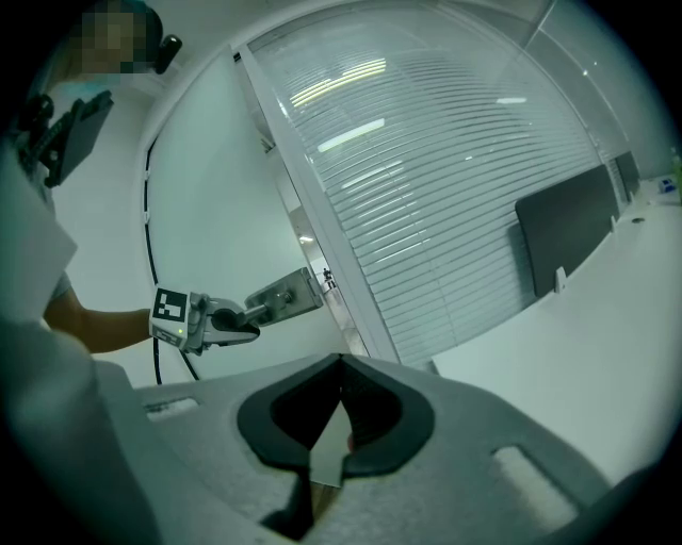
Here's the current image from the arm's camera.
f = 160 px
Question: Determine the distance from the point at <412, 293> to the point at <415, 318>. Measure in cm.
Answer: About 5.9 cm

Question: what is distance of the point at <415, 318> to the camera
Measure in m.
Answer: About 0.330 m

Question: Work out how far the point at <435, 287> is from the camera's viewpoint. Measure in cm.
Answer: About 31.5 cm

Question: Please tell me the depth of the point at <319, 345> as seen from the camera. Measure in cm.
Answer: About 36.3 cm

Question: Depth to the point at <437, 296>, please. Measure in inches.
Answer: About 12.4 in

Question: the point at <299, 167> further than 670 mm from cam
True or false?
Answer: False

